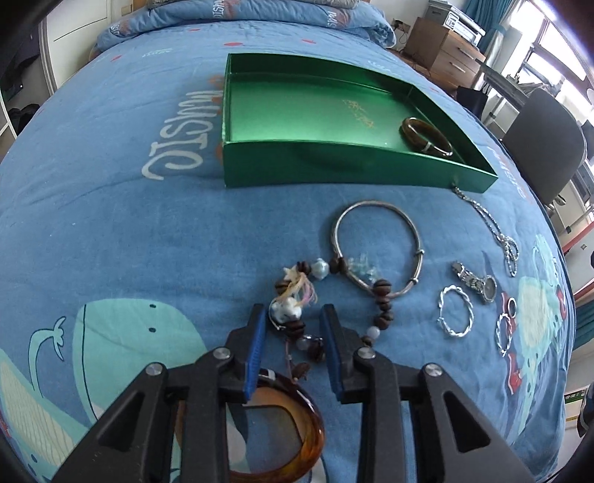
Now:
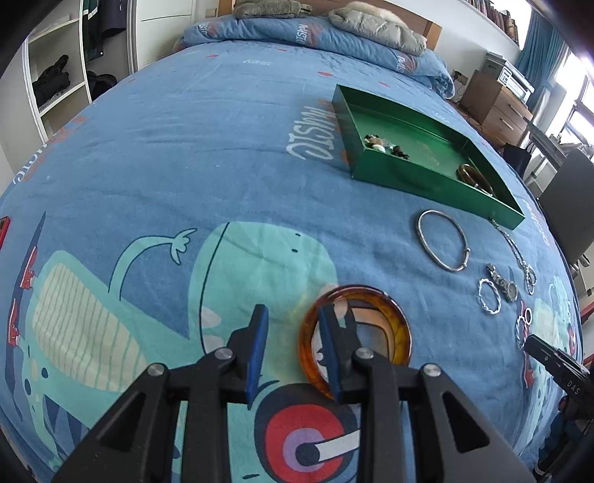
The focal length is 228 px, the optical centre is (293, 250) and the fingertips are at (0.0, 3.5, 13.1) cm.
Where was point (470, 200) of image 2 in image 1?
[421, 170]
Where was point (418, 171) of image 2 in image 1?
[332, 149]
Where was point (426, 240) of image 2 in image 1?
[347, 258]
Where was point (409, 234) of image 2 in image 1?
[318, 256]
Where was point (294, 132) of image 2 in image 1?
[159, 139]
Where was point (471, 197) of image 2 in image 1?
[421, 166]
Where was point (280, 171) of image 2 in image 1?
[131, 209]
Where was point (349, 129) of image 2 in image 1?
[222, 111]
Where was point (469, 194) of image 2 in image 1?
[418, 163]
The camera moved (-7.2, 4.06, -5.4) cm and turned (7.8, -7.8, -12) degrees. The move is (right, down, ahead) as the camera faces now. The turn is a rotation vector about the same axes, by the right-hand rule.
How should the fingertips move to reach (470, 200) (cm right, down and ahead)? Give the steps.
In image 1: (421, 170)
Lens distortion: too large to triangulate
Depth ~ 20.2 cm
Right of the camera ~ 20.6 cm
Down from the camera ~ -5.9 cm
From the fingertips = (right, down, depth) - fingertips = (20.6, -5.9, 20.2) - (0.0, 3.5, 13.1) = (20.6, -9.4, 7.1) cm
Between the fingers? no
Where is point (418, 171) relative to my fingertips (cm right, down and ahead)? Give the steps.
In image 1: (332, 149)
Lens distortion: too large to triangulate
Depth ~ 18.5 cm
Right of the camera ~ 11.8 cm
Down from the camera ~ -7.5 cm
From the fingertips = (right, down, depth) - fingertips = (11.8, -7.5, 18.5) - (0.0, 3.5, 13.1) = (11.8, -11.0, 5.4) cm
Between the fingers? no
